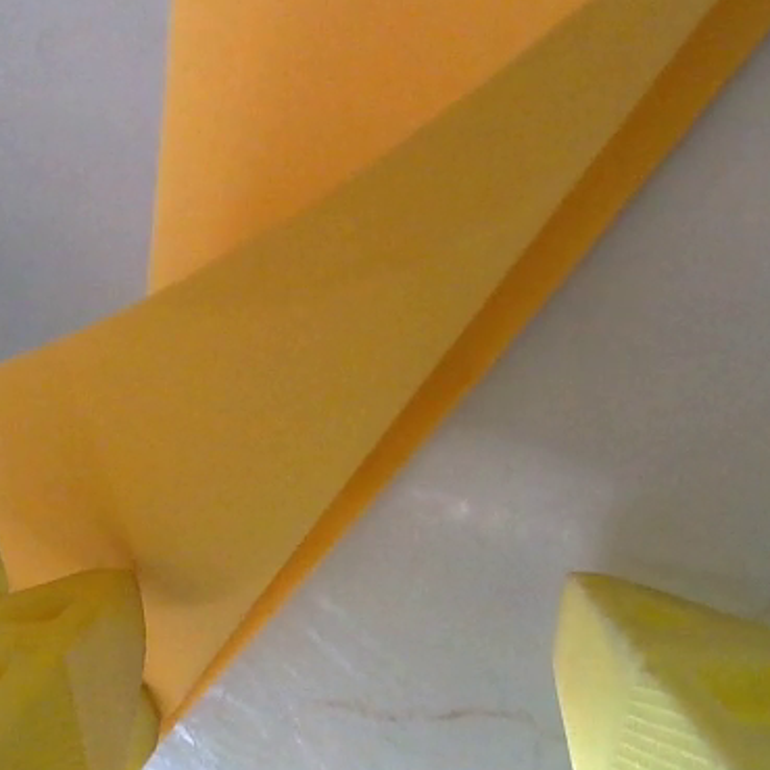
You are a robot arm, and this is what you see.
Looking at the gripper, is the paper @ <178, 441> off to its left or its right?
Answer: Left!
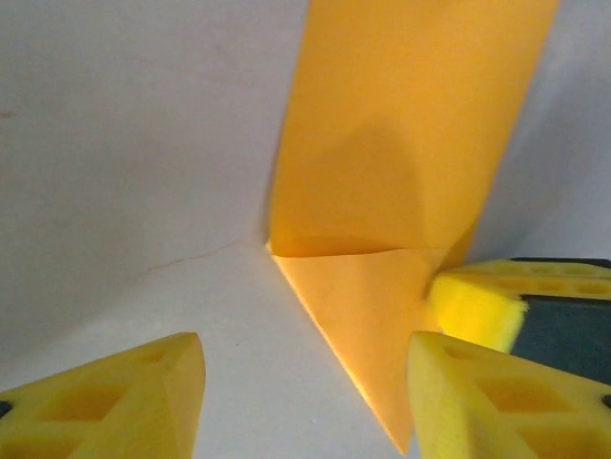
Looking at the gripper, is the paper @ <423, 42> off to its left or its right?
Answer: Right!
